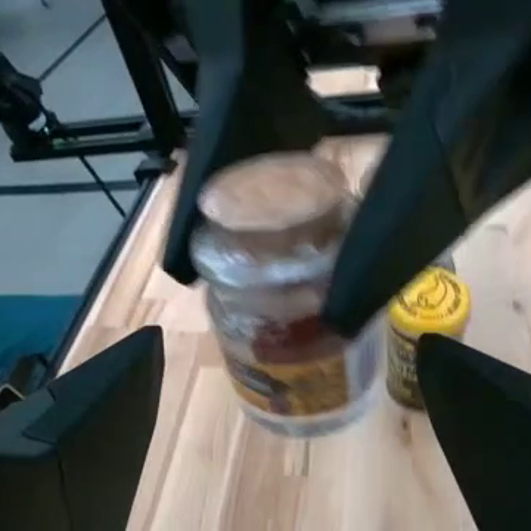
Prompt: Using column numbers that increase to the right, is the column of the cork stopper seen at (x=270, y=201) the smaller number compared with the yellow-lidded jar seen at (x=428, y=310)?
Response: yes

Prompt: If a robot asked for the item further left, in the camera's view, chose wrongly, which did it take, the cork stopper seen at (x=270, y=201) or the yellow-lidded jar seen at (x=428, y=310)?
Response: the yellow-lidded jar

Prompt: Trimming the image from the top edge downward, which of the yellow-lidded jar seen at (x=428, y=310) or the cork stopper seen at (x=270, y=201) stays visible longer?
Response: the yellow-lidded jar

